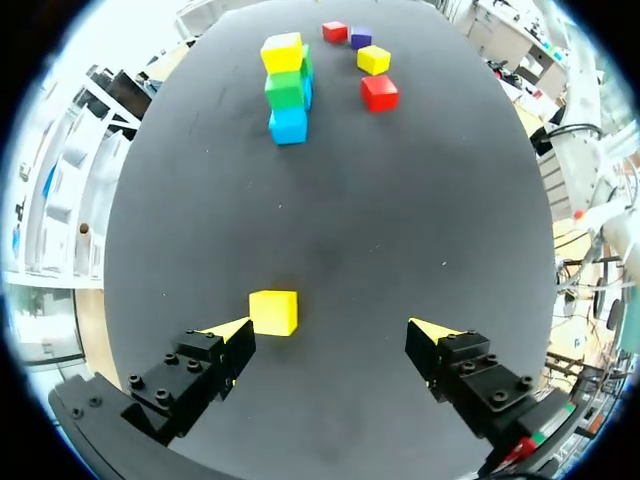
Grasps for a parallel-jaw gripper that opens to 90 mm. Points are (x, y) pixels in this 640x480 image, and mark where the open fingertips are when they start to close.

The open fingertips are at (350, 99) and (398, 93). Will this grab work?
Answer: Yes

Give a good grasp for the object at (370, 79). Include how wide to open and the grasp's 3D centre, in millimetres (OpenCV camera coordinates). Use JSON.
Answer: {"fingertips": [[355, 91], [399, 109]], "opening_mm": 54, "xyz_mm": [52, -159, 187]}

